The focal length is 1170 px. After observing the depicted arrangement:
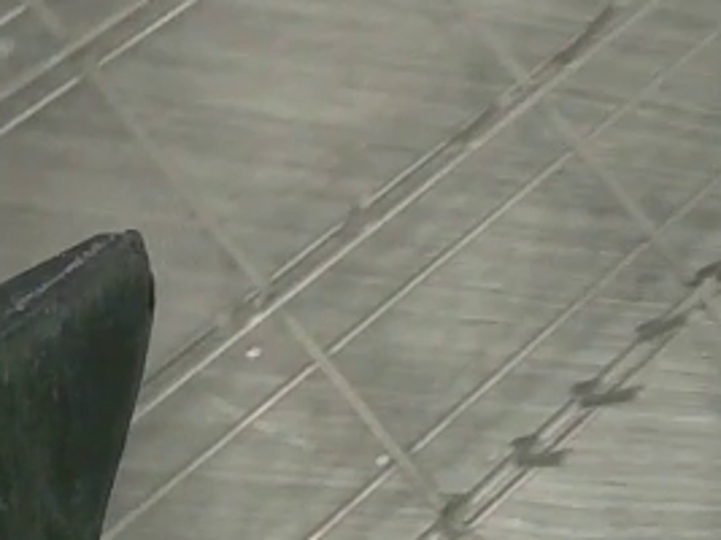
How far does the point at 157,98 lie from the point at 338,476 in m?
0.141

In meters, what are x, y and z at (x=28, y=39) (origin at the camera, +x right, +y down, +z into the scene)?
(-0.112, -0.080, 0.407)

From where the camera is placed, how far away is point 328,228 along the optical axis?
40.8 cm

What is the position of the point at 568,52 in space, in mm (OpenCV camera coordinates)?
(77, -80, 420)

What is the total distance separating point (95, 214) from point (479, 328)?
0.441 feet

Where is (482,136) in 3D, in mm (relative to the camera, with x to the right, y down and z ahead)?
(44, -48, 410)

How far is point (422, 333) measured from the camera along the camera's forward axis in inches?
16.00

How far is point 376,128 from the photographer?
41.3 cm

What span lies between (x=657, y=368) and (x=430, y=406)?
0.269ft

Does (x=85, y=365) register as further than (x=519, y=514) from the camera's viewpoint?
No

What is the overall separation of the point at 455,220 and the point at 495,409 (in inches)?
2.62

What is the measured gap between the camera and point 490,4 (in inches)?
16.64

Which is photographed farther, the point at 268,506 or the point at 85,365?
the point at 268,506

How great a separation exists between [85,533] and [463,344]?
0.277m

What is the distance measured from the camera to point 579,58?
414 millimetres

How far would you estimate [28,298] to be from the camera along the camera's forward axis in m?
0.125

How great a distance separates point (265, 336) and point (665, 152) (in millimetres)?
159

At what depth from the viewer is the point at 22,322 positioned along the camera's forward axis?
4.65 inches

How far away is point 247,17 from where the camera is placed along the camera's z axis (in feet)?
1.357

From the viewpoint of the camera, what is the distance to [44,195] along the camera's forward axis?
40.1cm

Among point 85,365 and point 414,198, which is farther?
point 414,198
